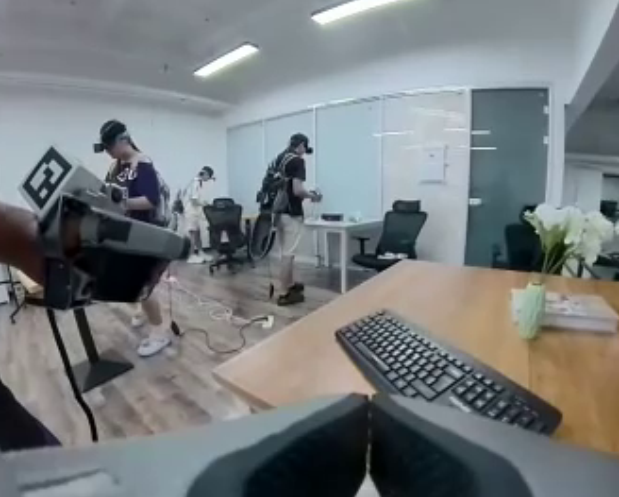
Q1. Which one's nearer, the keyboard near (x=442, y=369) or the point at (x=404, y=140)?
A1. keyboard near (x=442, y=369)

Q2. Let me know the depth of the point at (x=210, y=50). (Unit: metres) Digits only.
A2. 4.09

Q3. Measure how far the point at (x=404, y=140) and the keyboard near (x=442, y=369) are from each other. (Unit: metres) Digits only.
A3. 3.45

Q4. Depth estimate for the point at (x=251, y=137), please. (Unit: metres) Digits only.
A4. 5.02

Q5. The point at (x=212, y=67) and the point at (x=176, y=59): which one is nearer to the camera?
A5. point at (x=212, y=67)

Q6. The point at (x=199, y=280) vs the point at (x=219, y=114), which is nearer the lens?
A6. point at (x=199, y=280)

